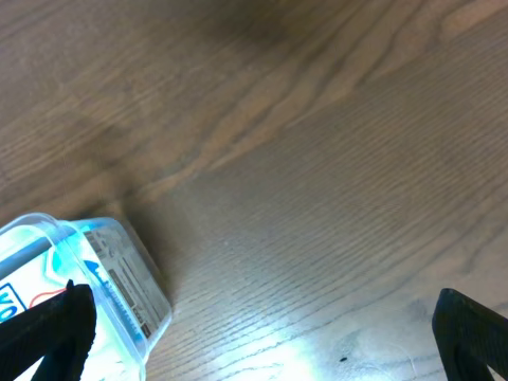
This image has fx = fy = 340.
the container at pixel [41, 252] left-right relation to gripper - left
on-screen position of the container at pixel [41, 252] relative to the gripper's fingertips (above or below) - above
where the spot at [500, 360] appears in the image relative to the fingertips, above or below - below
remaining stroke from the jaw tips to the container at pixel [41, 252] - 16.3 cm
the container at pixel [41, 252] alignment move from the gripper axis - left 18.5 cm / down 9.4 cm
